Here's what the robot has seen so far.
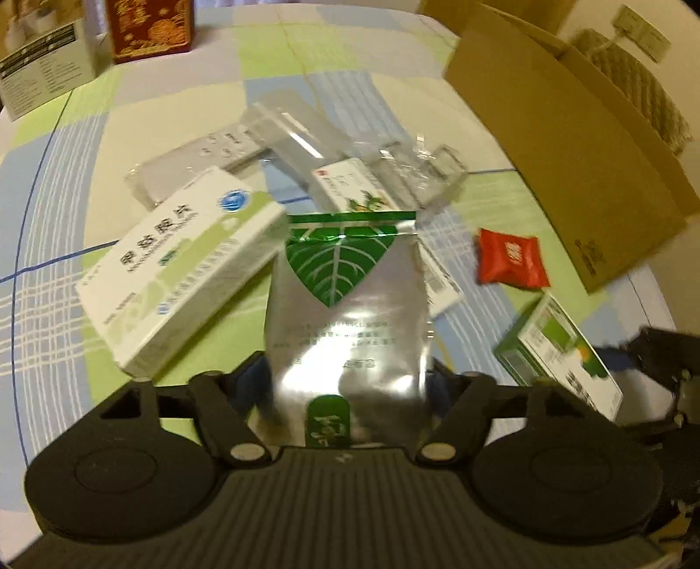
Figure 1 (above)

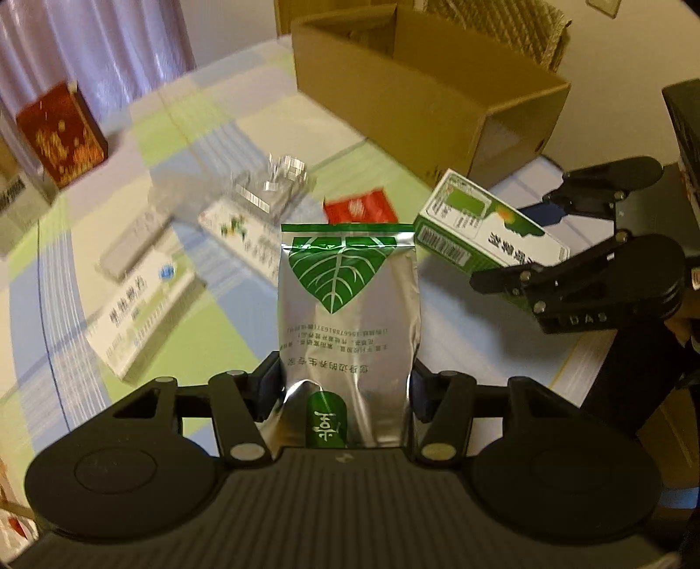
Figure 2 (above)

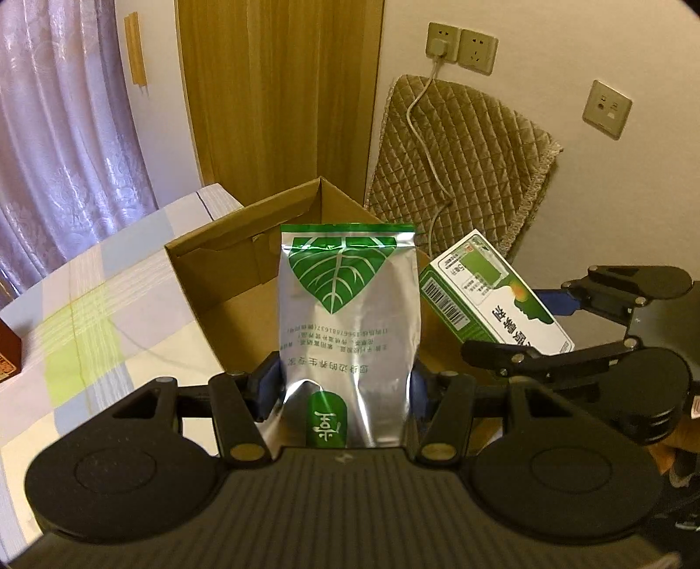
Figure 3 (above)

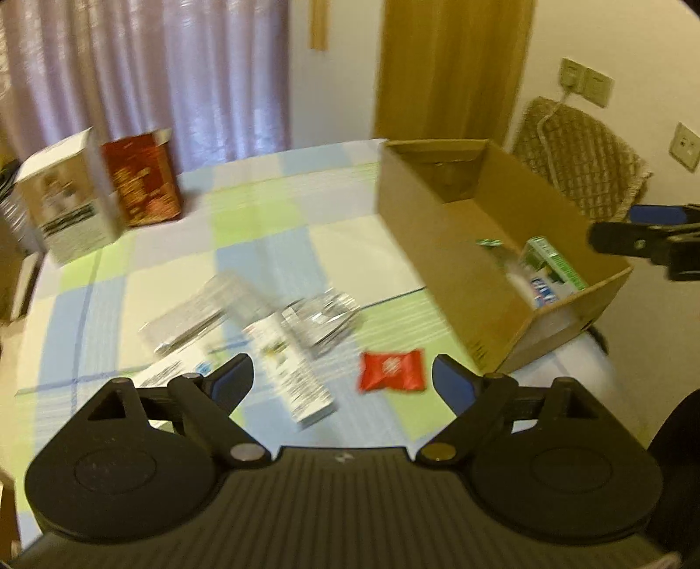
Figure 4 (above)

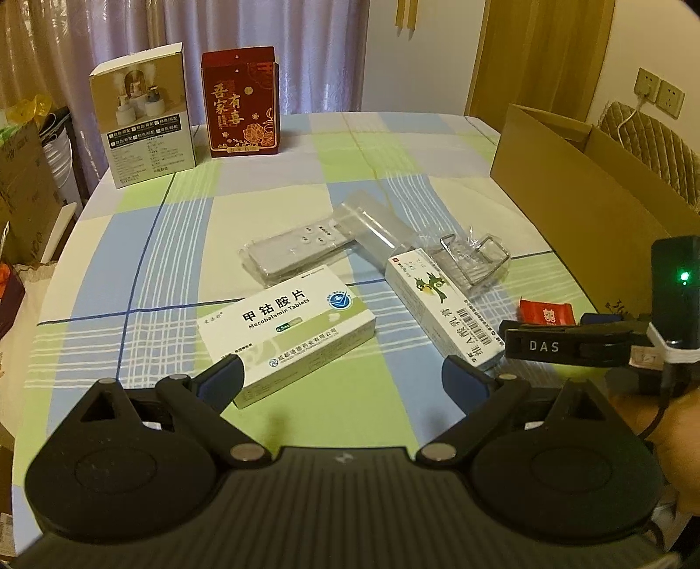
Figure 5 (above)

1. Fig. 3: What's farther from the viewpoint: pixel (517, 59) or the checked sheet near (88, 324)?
Pixel (517, 59)
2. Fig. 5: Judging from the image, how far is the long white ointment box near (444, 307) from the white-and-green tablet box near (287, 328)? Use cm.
Approx. 12 cm
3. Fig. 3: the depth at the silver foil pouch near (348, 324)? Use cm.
Approx. 14 cm
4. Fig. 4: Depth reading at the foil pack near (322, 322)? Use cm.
Approx. 35 cm
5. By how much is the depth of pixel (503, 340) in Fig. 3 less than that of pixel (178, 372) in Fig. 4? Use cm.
12 cm
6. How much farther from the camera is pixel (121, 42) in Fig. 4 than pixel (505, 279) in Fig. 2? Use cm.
63 cm
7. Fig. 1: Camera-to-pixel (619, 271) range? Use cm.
Approx. 21 cm
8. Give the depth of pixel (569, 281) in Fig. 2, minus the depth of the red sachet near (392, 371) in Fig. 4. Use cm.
-18 cm
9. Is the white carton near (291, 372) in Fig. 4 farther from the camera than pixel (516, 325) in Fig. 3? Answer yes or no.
Yes
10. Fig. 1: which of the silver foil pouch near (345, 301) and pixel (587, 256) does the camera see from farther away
Pixel (587, 256)
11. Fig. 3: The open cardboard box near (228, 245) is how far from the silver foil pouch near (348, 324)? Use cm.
Approx. 27 cm
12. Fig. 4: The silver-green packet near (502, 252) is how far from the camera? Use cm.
Approx. 41 cm
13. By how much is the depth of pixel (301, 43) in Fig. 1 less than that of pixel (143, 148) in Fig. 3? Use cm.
69 cm
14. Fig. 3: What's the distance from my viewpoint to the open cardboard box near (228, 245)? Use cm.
Approx. 36 cm
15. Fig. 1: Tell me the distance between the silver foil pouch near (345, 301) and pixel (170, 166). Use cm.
Approx. 16 cm
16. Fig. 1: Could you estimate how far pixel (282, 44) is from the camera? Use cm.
Approx. 33 cm
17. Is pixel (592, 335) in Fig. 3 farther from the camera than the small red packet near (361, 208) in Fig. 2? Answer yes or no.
Yes
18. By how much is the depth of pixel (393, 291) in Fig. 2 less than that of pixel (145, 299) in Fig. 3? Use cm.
27 cm
